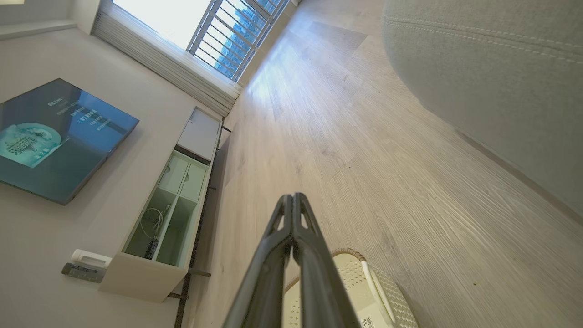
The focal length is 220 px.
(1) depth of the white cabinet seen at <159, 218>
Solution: Around 1.5 metres
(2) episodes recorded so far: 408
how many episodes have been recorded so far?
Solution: 408 episodes have been recorded so far.
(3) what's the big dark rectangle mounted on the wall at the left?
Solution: it's a flat-screen tv that's switched on.
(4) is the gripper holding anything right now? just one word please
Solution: nothing
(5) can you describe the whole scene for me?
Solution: it's a tilted view of a living room with a light wood floor, a screen on the wall and a low cabinet beneath it. a grey upholstered piece of furniture is on the right, and a bright window with bars is at the top. the dark gripper fingers point in from the bottom, over a cream-coloured item with a perforated surface.
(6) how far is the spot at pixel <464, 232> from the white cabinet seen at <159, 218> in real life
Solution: Around 1.7 metres
